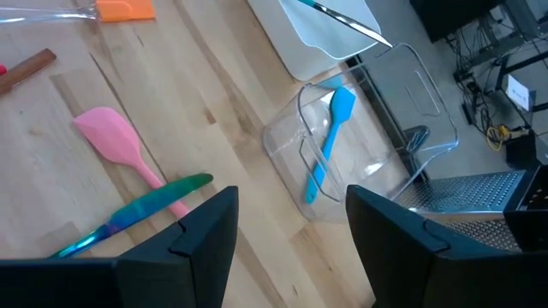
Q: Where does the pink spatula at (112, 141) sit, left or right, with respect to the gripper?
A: Left, as far as I can tell.
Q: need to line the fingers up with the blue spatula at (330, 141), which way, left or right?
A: Right.
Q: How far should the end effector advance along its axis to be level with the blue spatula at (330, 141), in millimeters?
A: Around 296 mm forward.
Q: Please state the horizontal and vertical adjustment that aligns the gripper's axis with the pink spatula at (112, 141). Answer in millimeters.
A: It's 171 mm left and 33 mm down.
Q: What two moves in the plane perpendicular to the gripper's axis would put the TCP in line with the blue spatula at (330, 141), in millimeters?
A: Go 74 mm right and 75 mm down.
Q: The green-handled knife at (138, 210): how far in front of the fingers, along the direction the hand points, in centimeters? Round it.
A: Roughly 14 cm.
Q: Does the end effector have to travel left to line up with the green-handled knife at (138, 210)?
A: Yes.
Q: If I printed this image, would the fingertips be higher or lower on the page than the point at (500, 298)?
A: In the image, the fingertips appear higher than the point at (500, 298).
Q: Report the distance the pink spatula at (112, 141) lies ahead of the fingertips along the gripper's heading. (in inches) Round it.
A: 7 in forward.
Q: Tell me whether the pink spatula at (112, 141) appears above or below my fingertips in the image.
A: In the image, the pink spatula at (112, 141) is above the fingertips.
